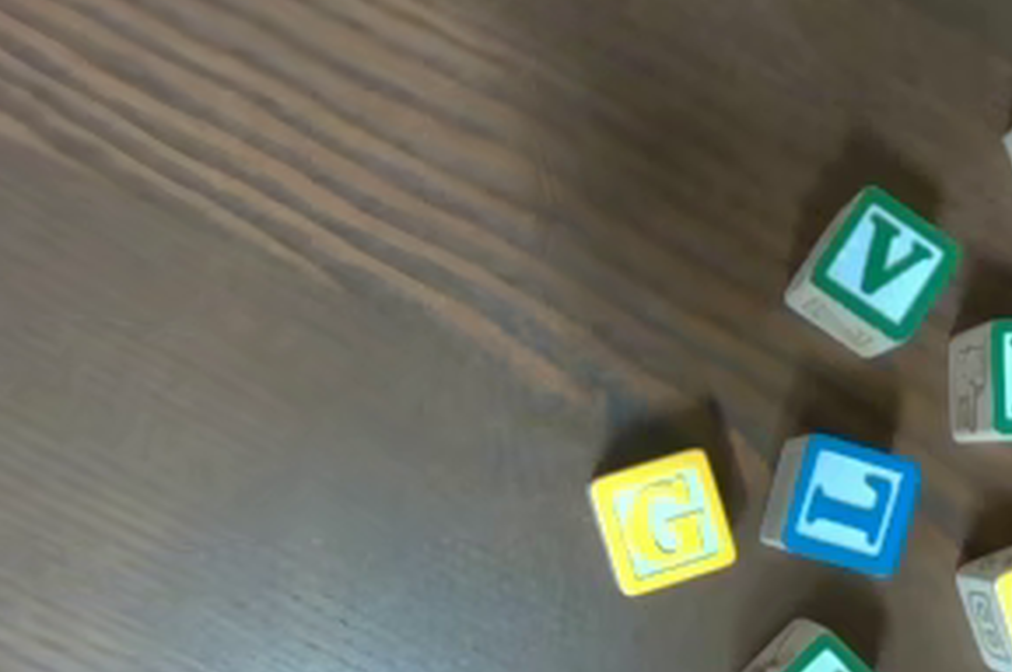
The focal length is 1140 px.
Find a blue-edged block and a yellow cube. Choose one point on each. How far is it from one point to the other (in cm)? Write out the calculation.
Blue-edged block: at (845, 484), depth ~ 28.6 cm
Yellow cube: at (660, 512), depth ~ 28.1 cm
Offset in the image plane ~ 4.7 cm
Depth offset = 28.6 - 28.1 = 0.5 cm
Straight-line distance = sqrt(offset in the image plane**2 + depth offset**2) = sqrt(4.7**2 + 0.5**2) = 4.7 cm
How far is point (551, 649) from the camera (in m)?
0.309
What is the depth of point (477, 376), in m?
0.306
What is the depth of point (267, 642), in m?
0.301
